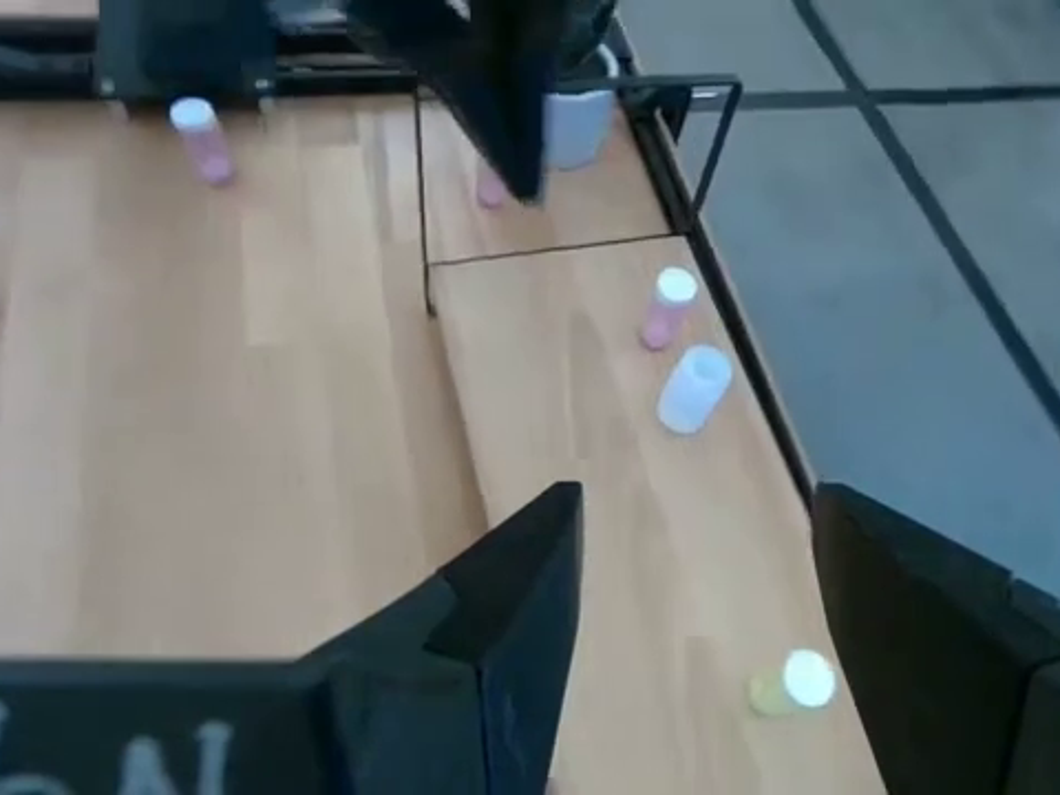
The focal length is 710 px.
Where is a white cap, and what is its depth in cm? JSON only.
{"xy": [809, 674], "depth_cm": 34.8}
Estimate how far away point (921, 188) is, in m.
2.113
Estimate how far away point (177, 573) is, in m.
0.412
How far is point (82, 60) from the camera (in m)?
0.555
